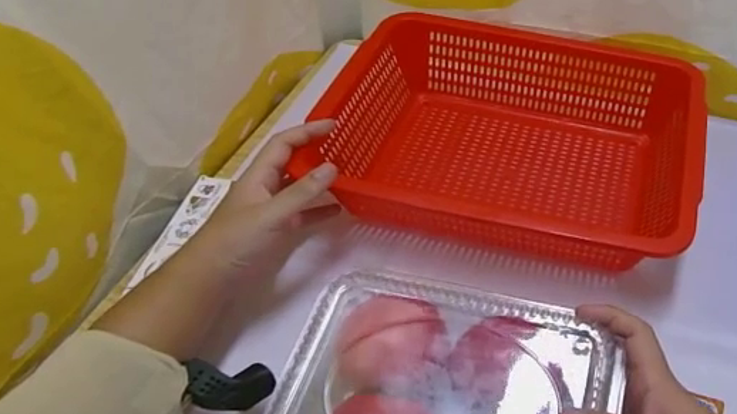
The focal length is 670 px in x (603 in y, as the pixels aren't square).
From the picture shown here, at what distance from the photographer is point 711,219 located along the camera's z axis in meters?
0.617

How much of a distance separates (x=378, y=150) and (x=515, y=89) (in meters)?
0.175

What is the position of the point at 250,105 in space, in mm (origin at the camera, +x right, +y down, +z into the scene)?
(-122, -121, 749)

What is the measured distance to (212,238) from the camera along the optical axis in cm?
54.9

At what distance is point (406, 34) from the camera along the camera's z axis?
717mm

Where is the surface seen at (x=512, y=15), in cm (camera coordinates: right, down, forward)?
(15.3, -23.3, 70.6)

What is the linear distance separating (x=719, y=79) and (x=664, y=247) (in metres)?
0.291

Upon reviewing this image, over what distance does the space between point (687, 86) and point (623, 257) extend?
0.204 meters

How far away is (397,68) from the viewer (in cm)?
72.7

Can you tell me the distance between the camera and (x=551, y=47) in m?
0.682

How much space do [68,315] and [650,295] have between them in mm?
483

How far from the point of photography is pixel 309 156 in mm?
615

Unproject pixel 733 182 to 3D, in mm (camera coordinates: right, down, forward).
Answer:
(374, -21, 639)

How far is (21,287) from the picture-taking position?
0.583 metres

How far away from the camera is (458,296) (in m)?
0.487

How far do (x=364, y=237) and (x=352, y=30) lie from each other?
1.087 feet

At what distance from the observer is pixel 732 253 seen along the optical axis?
0.594 meters
